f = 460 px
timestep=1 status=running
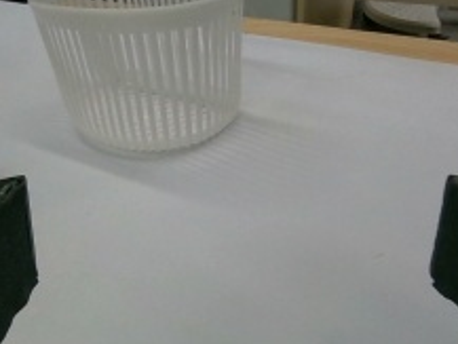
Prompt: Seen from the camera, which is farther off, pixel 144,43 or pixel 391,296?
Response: pixel 144,43

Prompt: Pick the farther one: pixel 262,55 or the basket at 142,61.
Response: pixel 262,55

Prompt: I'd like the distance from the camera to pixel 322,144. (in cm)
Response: 29

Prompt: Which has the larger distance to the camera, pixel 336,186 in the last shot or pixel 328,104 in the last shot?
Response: pixel 328,104 in the last shot

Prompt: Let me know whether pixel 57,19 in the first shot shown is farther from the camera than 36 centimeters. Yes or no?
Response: no

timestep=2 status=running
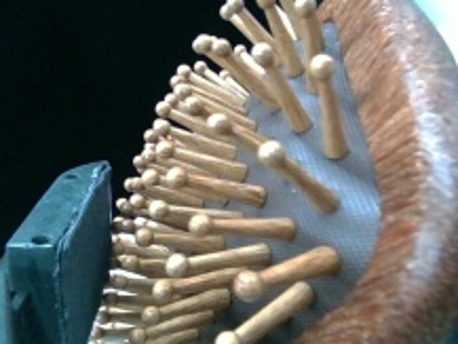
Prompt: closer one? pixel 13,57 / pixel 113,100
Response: pixel 13,57

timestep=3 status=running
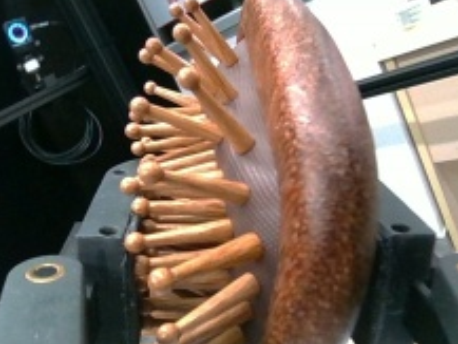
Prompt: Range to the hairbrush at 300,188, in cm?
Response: 7

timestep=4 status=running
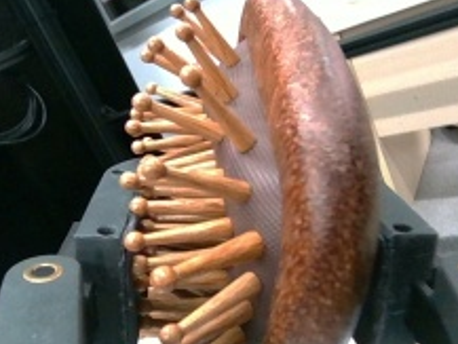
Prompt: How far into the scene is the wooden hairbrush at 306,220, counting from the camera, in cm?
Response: 7

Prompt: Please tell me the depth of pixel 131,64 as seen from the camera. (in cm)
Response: 159

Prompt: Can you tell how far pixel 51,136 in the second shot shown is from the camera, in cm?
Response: 125

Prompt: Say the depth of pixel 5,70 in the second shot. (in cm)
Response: 115

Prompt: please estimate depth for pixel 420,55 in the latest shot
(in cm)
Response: 124

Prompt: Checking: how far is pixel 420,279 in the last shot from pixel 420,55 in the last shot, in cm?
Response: 128

